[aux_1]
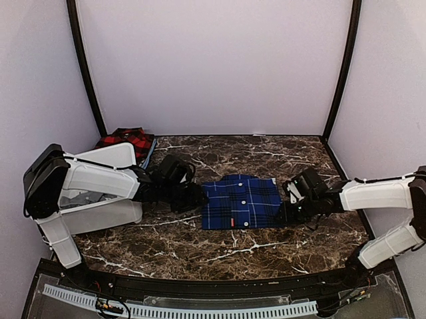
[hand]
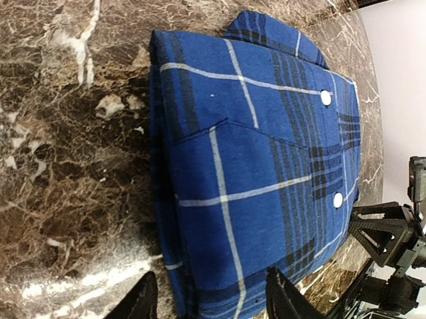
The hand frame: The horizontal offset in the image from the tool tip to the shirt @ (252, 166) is 0.022 m right.
